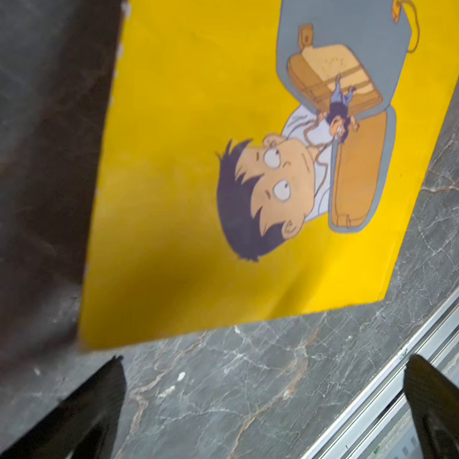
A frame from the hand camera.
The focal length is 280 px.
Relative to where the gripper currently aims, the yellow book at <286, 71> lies 0.4 inches to the right and 3.3 inches up.
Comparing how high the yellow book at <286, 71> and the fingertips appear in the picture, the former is higher.
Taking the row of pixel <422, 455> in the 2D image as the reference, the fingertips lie above it.
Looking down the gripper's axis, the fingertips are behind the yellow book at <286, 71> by 2.0 inches.
